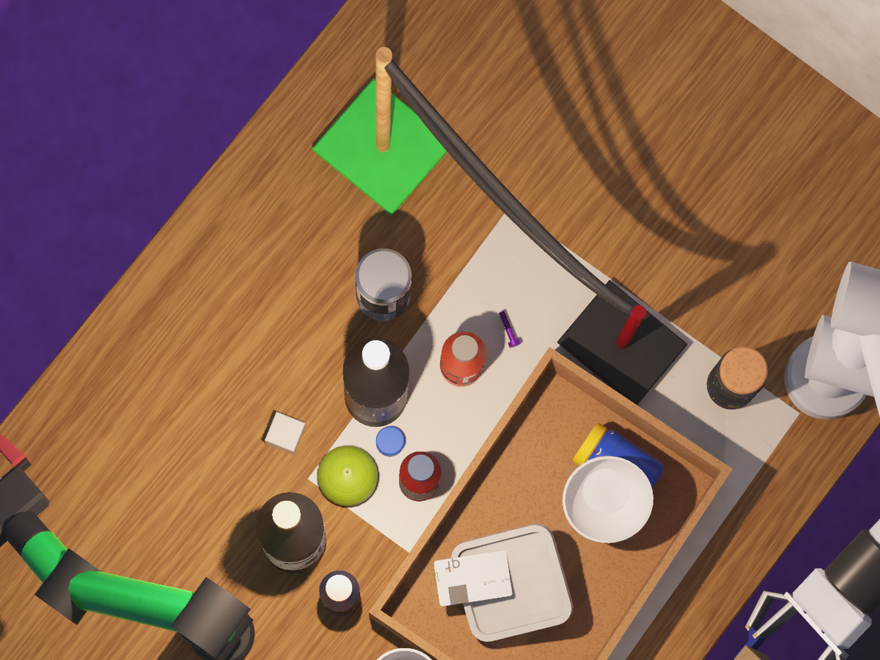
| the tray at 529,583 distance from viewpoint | 3.06 m |
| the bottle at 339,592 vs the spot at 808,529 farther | The spot at 808,529 |
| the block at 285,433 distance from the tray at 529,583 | 0.34 m |
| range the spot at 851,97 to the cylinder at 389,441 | 0.72 m |
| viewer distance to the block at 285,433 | 3.10 m |
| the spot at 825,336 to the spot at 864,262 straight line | 0.26 m |
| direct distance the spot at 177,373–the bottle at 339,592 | 0.36 m |
